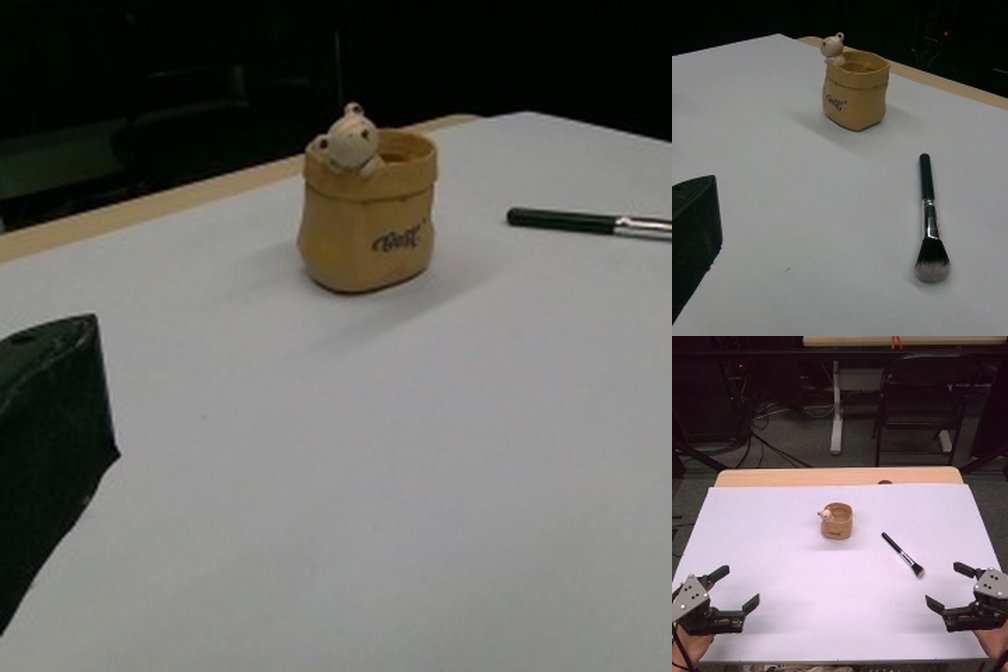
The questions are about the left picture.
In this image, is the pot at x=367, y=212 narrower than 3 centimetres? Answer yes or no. No
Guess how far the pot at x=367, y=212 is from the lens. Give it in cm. 33.8
